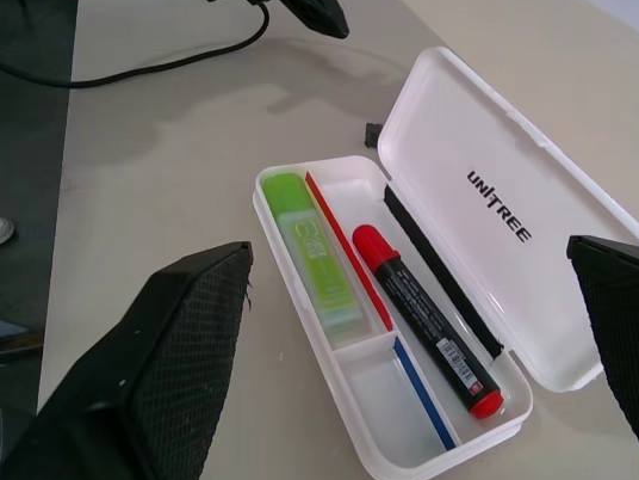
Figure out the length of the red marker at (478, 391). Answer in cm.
12.7 centimetres.
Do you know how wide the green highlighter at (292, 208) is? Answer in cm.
2.3 centimetres.
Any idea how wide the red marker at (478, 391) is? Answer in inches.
0.7 inches.
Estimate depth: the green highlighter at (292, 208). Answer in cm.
29.0 centimetres.
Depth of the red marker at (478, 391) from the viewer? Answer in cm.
22.8 centimetres.
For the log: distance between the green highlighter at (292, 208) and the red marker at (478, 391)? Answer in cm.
14.8 centimetres.
